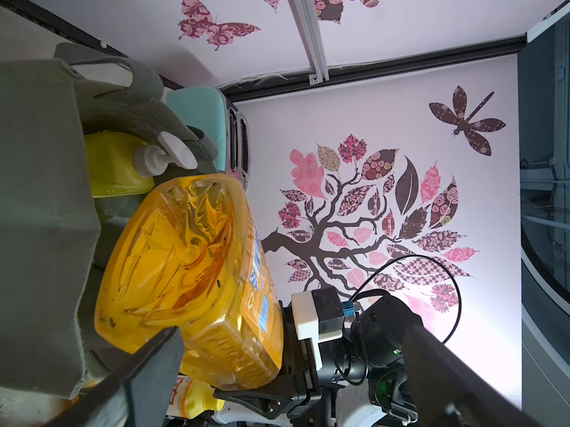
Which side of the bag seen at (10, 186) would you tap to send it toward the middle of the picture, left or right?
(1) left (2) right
1
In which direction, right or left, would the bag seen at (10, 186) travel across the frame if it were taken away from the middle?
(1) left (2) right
1
